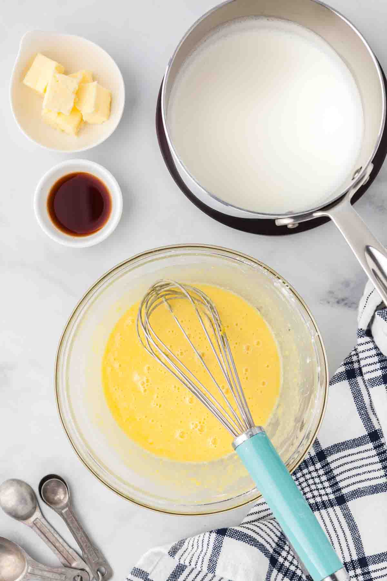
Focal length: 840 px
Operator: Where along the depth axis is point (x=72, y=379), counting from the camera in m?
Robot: About 0.675 meters.
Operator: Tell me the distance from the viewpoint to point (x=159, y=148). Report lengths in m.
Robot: About 0.692 meters.
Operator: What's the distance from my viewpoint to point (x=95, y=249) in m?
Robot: About 0.693 meters.
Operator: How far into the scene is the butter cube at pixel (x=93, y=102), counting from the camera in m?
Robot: About 0.661 meters.
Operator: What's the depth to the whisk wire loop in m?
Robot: About 0.679 meters.
